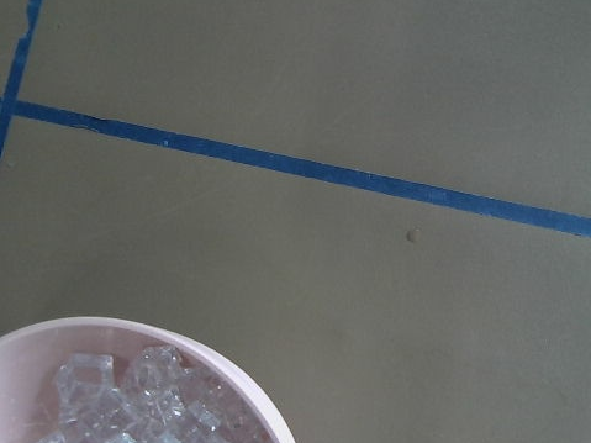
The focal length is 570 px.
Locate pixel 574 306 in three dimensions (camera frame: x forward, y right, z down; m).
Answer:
(0.302, 0.152, 0.047)

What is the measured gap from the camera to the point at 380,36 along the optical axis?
0.34 m

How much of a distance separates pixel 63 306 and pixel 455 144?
0.26 metres

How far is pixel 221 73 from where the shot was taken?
0.36 meters

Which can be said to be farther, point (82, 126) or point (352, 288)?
point (82, 126)

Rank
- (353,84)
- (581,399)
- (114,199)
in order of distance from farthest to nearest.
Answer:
1. (114,199)
2. (353,84)
3. (581,399)

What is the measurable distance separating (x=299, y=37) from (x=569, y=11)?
15.7 cm

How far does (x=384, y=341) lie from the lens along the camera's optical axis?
0.32 m

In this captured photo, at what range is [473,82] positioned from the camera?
1.061 ft

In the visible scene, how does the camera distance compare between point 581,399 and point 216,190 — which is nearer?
point 581,399

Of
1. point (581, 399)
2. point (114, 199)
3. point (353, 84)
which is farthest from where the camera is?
point (114, 199)

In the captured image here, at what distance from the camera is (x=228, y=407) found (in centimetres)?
29.8

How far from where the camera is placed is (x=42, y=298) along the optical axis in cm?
37.0

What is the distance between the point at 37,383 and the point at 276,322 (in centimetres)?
13.1

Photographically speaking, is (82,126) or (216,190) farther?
(82,126)

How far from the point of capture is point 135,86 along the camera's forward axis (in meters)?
0.37

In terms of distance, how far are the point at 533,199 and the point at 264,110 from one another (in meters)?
0.17

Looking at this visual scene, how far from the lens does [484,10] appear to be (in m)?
0.33

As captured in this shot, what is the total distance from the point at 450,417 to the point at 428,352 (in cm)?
3.8

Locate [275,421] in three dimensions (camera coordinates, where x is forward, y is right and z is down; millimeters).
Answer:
(254, -9, 89)

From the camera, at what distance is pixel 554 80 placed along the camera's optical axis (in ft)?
1.03

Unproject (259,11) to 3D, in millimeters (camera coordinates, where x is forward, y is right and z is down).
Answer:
(355, -22, -129)

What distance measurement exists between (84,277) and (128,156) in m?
0.08
